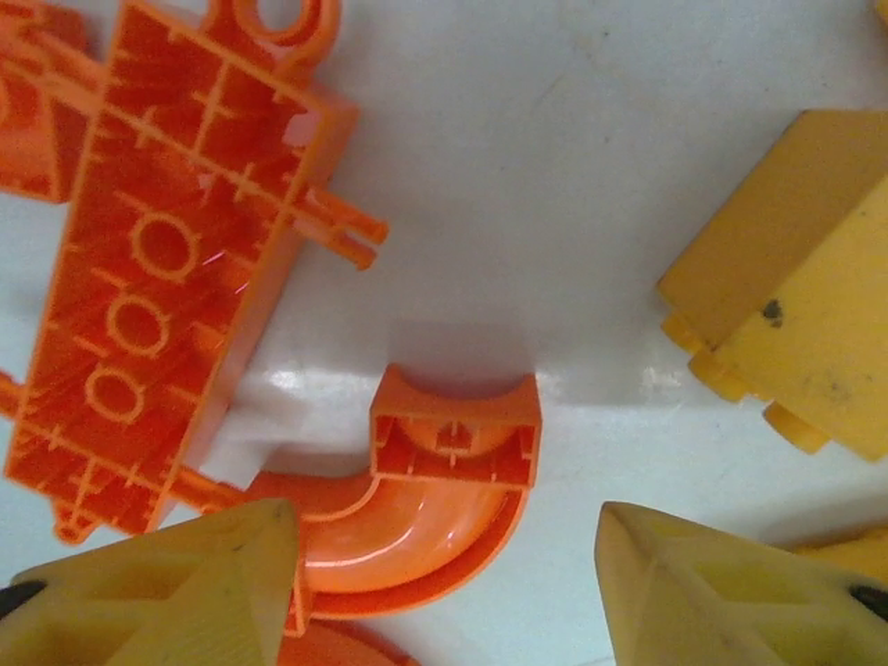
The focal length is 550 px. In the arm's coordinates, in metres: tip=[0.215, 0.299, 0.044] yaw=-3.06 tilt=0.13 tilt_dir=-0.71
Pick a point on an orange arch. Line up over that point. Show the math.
Orange arch: at (432, 501)
Where the gripper would land: (454, 487)
Offset right in the picture ≈ -0.006 m
Offset up in the picture ≈ -0.009 m
Picture right, in the arm's axes = (cos(yaw), sin(yaw)) = (cos(-3.06), sin(-3.06)) = (-0.997, -0.082)
Picture up, in the arm's axes = (-sin(yaw), cos(yaw)) = (0.082, -0.997)
Move = offset right * picture right + offset up * picture up = -0.006 * (-0.997, -0.082) + (-0.009) * (0.082, -0.997) = (0.005, 0.009) m
Target = tip + move = (0.215, 0.299) + (0.005, 0.009) = (0.220, 0.308) m
Distance to move = sqrt(0.005^2 + 0.009^2) = 0.010 m
Lined up already (within 0.02 m)? 0.010 < 0.02, so yes
